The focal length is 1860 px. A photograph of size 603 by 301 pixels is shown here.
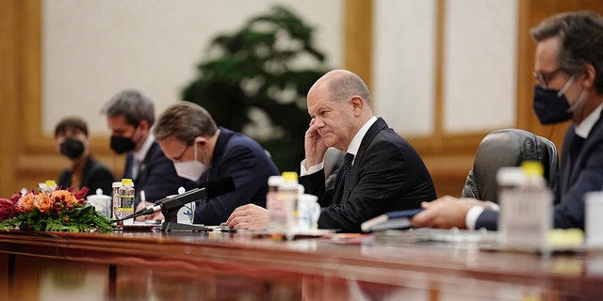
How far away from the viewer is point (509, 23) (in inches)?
477

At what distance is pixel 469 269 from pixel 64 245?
301cm

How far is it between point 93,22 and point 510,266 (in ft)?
43.1

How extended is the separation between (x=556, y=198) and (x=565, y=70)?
56cm

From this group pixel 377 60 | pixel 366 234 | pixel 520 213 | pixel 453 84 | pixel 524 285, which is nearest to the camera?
pixel 524 285

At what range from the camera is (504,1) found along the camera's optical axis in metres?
12.2

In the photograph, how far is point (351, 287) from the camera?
4.14 metres

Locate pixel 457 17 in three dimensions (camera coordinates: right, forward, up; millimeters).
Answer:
(1142, 13602, 976)

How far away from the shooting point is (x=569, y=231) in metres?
4.83

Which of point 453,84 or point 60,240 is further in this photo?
point 453,84

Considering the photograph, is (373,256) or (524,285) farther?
(373,256)

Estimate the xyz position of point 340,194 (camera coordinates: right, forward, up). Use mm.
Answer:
(167, 7941, -187)

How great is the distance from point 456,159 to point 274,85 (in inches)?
60.2

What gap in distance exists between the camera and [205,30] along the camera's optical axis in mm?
17031

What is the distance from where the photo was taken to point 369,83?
16.5m

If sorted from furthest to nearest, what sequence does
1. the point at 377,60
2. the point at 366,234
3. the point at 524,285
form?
the point at 377,60, the point at 366,234, the point at 524,285

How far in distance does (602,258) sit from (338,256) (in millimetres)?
617

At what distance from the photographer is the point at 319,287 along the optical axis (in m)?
4.29

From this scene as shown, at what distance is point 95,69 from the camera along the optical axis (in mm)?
16625

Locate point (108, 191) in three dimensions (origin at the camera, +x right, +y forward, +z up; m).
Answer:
(-1.32, 12.72, -0.28)

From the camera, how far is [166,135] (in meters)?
9.94

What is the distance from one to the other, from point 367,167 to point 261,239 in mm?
1482

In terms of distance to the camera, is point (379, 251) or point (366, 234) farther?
point (366, 234)
